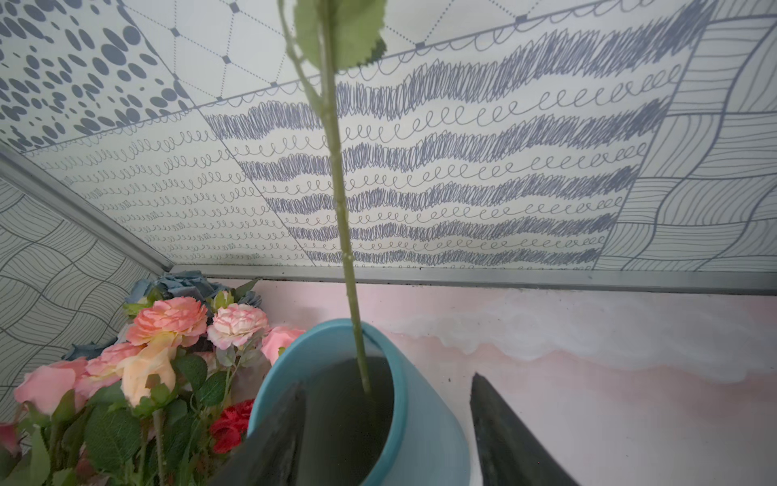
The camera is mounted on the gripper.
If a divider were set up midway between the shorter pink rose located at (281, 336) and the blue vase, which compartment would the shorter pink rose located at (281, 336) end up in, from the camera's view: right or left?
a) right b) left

b

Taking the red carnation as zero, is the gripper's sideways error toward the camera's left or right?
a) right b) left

a

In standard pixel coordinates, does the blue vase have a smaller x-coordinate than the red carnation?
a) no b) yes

a

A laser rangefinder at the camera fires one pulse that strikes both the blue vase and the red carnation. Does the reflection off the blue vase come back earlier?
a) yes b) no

a

